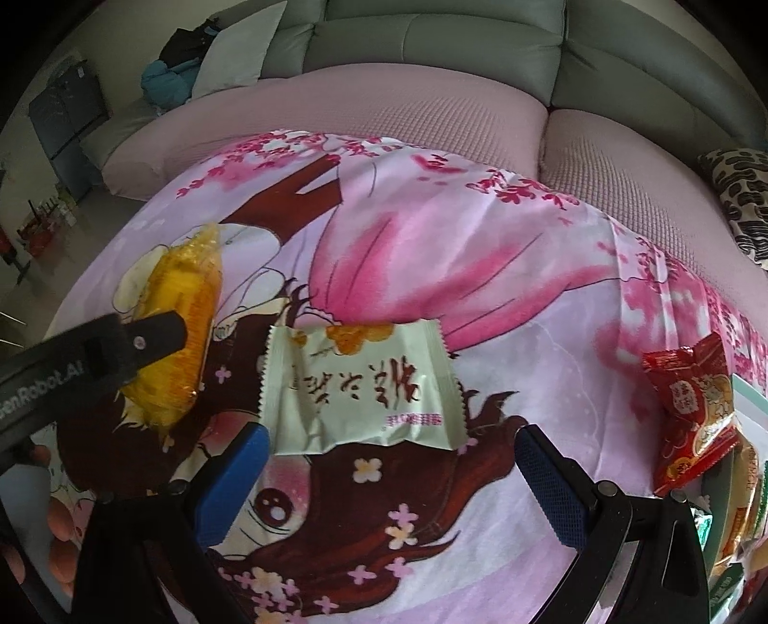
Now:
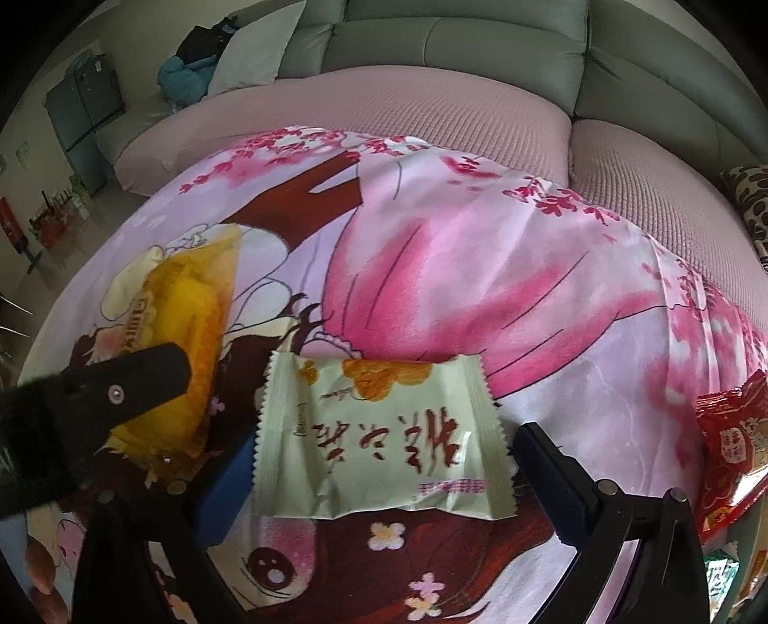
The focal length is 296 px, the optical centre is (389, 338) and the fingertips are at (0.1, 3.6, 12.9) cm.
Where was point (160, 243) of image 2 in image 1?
[164, 242]
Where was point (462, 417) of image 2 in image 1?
[420, 364]
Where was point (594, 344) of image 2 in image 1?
[543, 310]
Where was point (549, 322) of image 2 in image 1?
[502, 293]
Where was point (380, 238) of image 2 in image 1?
[357, 229]
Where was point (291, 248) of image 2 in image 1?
[283, 242]
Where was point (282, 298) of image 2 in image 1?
[278, 283]
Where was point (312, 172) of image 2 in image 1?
[297, 175]
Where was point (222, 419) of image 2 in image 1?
[229, 383]
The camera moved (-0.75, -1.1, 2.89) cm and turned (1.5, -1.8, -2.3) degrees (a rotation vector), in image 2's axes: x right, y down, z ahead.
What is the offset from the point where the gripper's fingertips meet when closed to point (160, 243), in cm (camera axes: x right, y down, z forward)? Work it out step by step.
Match in image 1: (164, 242)
Lens distortion: significant, but it mostly cancels in the depth
Without the rotation = (164, 242) rotated by (-1.5, 1.8, 2.3) degrees = (184, 244)
Shift in x = 184 - 160 = 24 px
Pixels from centre = 184 - 389 = -205 px
Depth = (focal length * move right - pixels from centre * move ahead) / shift = (296 * (-0.75) - (-205) * 2.89) / 24 = (-222 - (-592.45)) / 24 = 370.45 / 24 = 15.4 cm
Right of the camera: about -16.3 cm
Down from the camera: about -6.8 cm
From the fingertips = (right, down, depth) - fingertips = (-16.3, -6.8, 15.4) - (0.1, 3.6, 12.9) = (-16.4, -10.4, 2.5) cm
If I closed now, would that point be between the fingertips? no
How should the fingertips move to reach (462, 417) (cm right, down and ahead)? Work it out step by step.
Match in image 1: (420, 364)
Lens distortion: too large to triangulate
Estimated depth: about 9.2 cm
Right of the camera: about 2.4 cm
Down from the camera: about 2.6 cm
From the fingertips = (right, down, depth) - fingertips = (2.4, 2.6, 9.2) - (0.1, 3.6, 12.9) = (2.3, -1.0, -3.7) cm
If I closed now, would that point be between the fingertips? no
